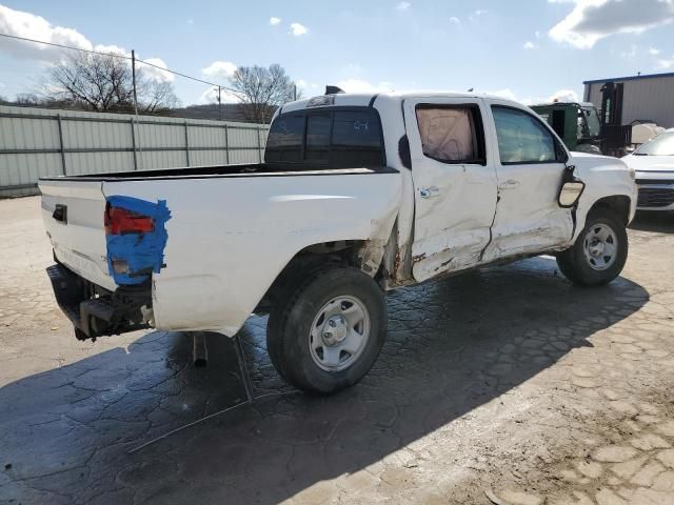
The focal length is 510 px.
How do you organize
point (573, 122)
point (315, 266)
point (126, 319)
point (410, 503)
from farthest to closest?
point (573, 122) > point (315, 266) > point (126, 319) > point (410, 503)

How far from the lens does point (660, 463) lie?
8.72 ft

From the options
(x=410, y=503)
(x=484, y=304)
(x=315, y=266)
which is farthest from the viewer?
(x=484, y=304)

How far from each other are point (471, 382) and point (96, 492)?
94.5 inches

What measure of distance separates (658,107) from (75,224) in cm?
3749

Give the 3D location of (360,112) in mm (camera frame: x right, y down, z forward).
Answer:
(181, -1073, 3908)

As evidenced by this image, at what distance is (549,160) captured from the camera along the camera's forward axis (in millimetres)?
4816

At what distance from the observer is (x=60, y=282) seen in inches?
135

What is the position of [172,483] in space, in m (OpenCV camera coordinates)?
(-0.83, 1.17, 2.59)

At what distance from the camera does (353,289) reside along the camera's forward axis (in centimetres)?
337

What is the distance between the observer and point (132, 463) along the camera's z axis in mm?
2754

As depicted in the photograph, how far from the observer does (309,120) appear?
4.44 metres

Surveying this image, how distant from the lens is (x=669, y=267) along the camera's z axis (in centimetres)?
654

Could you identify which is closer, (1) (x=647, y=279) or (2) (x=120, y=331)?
(2) (x=120, y=331)

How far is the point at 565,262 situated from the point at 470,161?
207 cm

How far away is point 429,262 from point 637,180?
718cm

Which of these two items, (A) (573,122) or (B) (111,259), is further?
(A) (573,122)

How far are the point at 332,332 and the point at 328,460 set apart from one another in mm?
865

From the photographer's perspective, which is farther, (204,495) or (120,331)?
(120,331)

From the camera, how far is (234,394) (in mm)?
3510

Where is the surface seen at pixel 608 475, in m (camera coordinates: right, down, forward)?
(1.37, 1.12, 2.58)

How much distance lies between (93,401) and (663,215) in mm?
11274

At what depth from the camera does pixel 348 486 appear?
255cm
